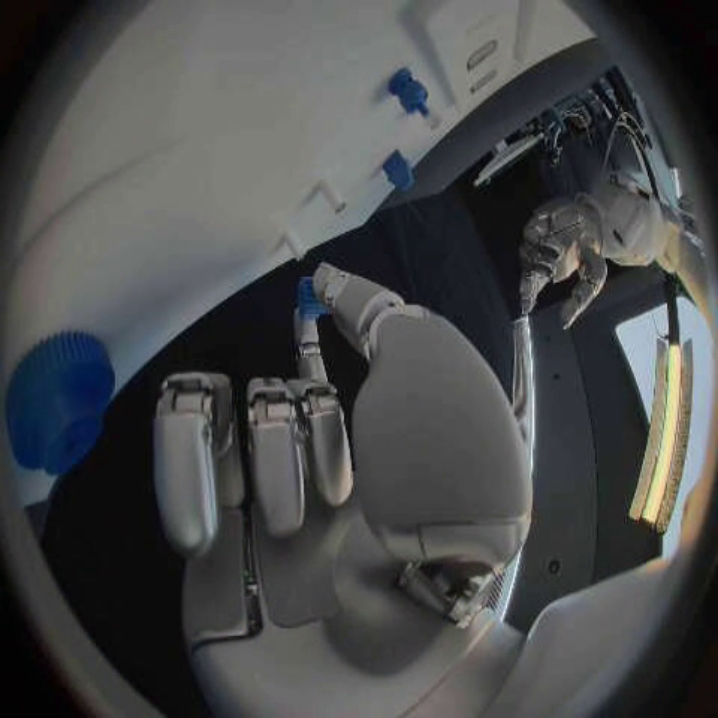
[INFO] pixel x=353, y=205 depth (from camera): 183 mm
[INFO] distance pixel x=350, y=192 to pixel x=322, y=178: 51 mm
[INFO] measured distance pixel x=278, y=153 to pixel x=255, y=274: 94 mm
